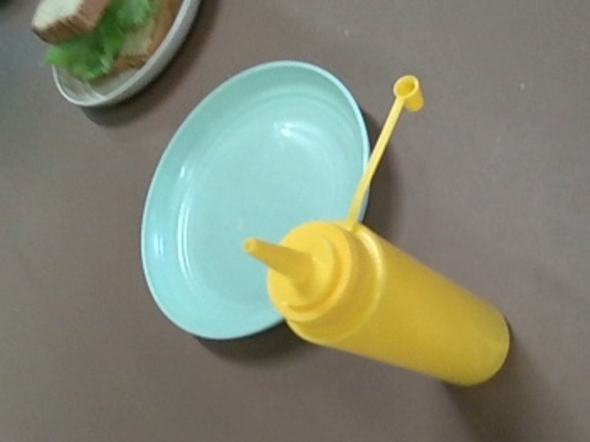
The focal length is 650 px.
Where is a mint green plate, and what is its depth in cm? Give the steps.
Position in the image: (268, 157)
Edge pixels: (170, 319), (324, 70)
Size in pixels = sqrt((324 - 170)^2 + (319 - 70)^2) = 293 px
True size: about 19.8 cm
Depth = focal length * true size / size in pixels = 650 * 19.8 / 293 = 43.9 cm
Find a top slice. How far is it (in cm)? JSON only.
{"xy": [74, 2], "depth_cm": 55.7}
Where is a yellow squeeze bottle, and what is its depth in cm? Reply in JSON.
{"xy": [347, 288], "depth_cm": 22.7}
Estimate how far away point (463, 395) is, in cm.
34.2
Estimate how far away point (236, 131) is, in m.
0.49
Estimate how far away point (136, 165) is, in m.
0.56
